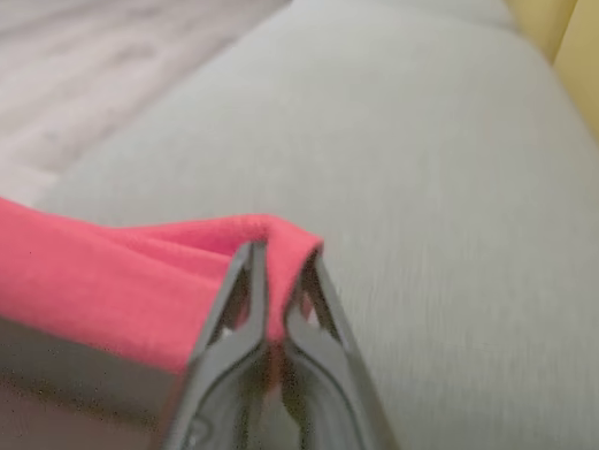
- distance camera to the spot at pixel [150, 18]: 215 cm
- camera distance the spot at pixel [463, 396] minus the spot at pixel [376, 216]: -10 cm
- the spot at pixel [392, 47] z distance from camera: 88 cm
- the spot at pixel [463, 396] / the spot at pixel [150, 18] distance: 212 cm
